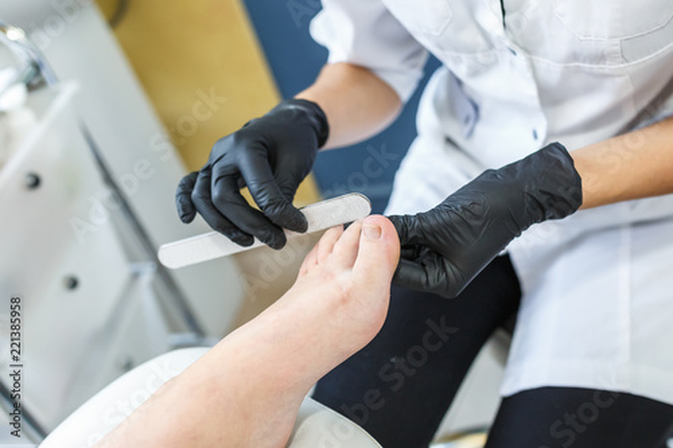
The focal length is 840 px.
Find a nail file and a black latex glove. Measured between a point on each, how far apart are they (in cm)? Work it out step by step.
Nail file: pixel (226, 246), depth ≈ 67.9 cm
Black latex glove: pixel (483, 221), depth ≈ 64.0 cm
Offset across the image ≈ 20.2 cm
Depth offset = 67.9 − 64.0 = 3.9 cm
Distance = √(offset across the image² + depth offset²) = √(20.2² + 3.9²) = 20.6 cm
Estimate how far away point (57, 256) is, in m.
0.93
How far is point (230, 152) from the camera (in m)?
0.71
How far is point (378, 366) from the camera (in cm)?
70.9
